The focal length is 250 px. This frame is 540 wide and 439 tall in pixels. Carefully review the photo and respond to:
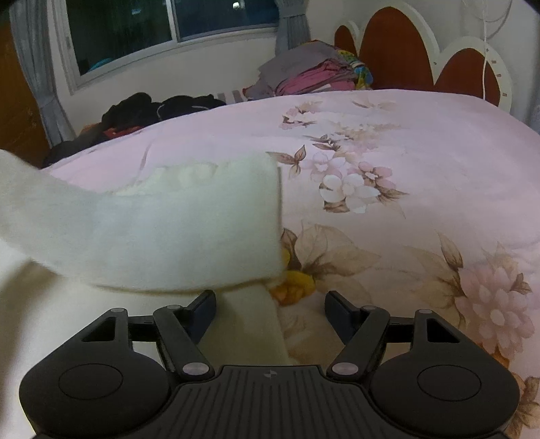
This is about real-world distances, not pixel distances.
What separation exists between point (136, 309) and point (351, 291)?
0.144 meters

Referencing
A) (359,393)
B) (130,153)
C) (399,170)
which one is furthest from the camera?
(130,153)

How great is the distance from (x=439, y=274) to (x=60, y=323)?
0.997 feet

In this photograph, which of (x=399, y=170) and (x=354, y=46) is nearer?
(x=399, y=170)

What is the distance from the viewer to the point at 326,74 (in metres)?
1.116

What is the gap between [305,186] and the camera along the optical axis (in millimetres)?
255

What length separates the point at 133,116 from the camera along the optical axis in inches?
45.42

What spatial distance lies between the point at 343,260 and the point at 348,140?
194mm

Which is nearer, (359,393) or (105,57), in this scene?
(359,393)

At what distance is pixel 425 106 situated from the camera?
418mm

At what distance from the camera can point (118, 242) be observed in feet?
0.668

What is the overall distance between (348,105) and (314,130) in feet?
0.447

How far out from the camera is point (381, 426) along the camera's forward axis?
0.034m

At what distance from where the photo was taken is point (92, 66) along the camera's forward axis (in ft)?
4.366

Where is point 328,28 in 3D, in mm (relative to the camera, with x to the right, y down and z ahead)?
(424, -1424, 1458)

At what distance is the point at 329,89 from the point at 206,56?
0.993 meters

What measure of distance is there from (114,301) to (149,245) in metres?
0.058

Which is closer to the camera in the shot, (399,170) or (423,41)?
(399,170)

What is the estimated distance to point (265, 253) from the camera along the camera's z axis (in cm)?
18.6

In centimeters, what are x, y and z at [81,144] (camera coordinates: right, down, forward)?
(-90.1, -37.8, 94.0)

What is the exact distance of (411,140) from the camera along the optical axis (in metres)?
0.308

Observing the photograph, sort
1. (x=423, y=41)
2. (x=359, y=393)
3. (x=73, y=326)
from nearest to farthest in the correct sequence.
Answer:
(x=359, y=393), (x=73, y=326), (x=423, y=41)

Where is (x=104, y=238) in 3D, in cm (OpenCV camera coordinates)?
(-15.9, 1.6, 20.7)
